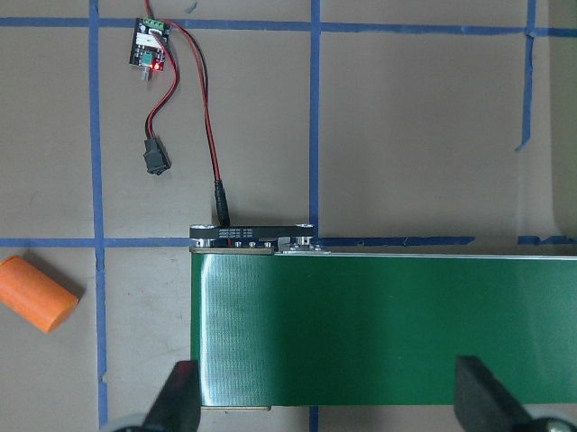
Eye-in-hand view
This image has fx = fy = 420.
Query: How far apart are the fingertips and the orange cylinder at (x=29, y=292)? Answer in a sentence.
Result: The orange cylinder at (x=29, y=292) sits 0.385 m from the gripper's fingertips.
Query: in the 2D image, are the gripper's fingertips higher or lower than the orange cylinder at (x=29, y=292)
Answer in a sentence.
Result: The gripper's fingertips are lower in the 2D image.
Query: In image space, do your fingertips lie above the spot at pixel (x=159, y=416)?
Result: Yes.
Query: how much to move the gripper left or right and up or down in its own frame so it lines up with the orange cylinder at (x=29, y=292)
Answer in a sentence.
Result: To center the orange cylinder at (x=29, y=292) on the tool axis, the gripper moves 0.281 m left and 0.048 m down.
